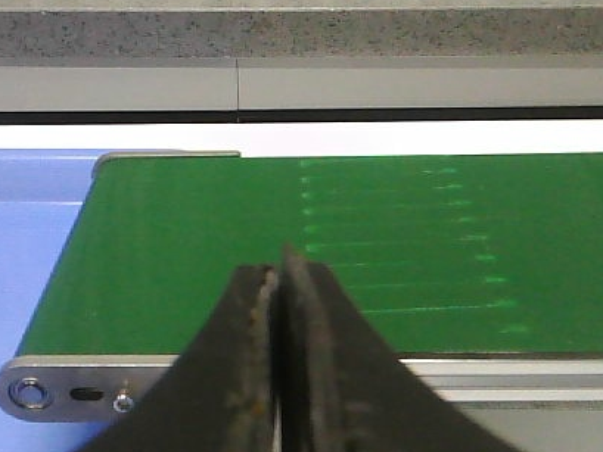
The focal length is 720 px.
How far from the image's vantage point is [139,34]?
1.726 ft

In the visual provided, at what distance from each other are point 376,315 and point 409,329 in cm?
1.3

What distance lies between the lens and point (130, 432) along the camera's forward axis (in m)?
0.067

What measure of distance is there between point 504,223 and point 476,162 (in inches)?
2.14

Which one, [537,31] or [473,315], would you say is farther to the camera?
[537,31]

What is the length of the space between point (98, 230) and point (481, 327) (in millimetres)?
170

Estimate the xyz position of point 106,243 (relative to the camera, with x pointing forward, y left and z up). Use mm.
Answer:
(320, 86, -8)

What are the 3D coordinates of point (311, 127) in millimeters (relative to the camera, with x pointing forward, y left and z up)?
(566, -8, 77)

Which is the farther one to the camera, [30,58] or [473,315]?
[30,58]

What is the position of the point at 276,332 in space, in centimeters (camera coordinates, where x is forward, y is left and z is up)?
(9.6, 0.3, -1.4)

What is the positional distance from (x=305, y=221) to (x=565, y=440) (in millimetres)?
135

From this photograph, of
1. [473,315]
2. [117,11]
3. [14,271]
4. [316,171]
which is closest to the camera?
[473,315]

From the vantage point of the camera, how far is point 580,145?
547 mm

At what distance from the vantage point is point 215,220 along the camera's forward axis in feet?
1.098

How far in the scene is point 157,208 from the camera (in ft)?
1.123

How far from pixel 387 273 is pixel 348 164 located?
0.089 metres

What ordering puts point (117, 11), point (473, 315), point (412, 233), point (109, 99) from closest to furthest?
point (473, 315) < point (412, 233) < point (117, 11) < point (109, 99)

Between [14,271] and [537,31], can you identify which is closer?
[14,271]

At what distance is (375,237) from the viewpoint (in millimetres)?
323

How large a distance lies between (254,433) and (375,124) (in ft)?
1.696

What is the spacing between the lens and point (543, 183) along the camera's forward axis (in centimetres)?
36.2

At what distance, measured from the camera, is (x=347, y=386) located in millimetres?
77

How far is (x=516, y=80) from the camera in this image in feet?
1.854
